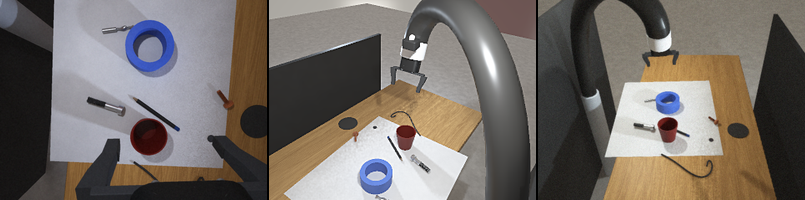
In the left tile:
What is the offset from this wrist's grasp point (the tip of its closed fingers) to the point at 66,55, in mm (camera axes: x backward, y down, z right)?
(-296, -147, -195)

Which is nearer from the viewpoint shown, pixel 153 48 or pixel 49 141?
pixel 153 48

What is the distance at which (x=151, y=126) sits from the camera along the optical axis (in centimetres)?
46.2

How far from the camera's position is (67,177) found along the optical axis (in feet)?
1.541

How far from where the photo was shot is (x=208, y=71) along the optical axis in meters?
0.460

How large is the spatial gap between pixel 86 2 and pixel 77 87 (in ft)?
0.688

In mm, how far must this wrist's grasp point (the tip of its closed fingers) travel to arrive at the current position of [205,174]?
394

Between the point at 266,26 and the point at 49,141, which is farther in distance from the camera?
the point at 49,141

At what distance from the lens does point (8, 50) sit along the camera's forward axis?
0.634 metres

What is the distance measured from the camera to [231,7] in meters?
0.452

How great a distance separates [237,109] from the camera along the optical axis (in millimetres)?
468

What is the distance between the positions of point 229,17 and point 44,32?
584 millimetres

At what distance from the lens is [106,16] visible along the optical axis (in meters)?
0.447

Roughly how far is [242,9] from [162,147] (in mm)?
396

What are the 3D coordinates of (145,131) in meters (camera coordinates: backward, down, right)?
(-0.462, 0.081, 0.031)

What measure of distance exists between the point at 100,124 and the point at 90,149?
69 millimetres

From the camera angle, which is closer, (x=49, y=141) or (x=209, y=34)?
(x=209, y=34)

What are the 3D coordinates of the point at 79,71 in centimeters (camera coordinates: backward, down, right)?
(-45.4, -7.1, -13.5)

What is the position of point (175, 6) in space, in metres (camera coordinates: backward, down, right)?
(-0.449, -0.233, 0.105)

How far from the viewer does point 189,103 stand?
18.27 inches

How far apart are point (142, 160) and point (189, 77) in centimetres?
24.6

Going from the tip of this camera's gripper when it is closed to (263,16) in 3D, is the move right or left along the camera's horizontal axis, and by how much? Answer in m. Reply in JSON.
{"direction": "right", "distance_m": 0.298}

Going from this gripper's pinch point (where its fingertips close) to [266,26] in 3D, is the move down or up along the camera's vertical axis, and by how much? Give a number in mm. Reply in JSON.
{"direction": "up", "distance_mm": 223}

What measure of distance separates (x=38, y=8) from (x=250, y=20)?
80.7 centimetres

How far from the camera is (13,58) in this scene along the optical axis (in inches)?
26.22
